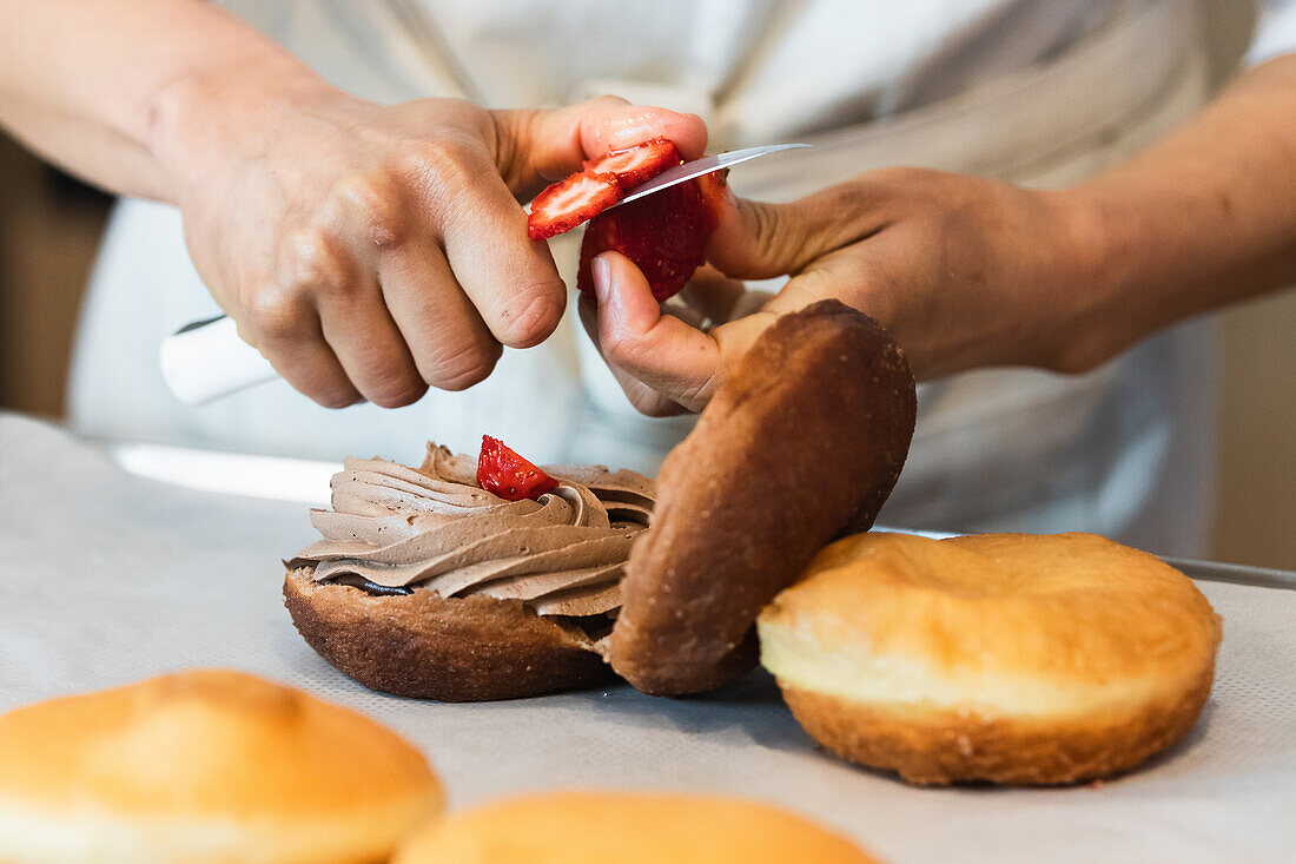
A gripper closing on the knife at (242, 368) needs an opening of about 21 mm.
The scene depth at the cream-filled pastry at (465, 578) is 380 mm.
A ruler laid along the plain doughnut in foreground at (992, 654) would read about 82 mm.
Between the knife at (242, 368) and the piped cream swirl at (480, 533), the object deeper in the scene is the knife.
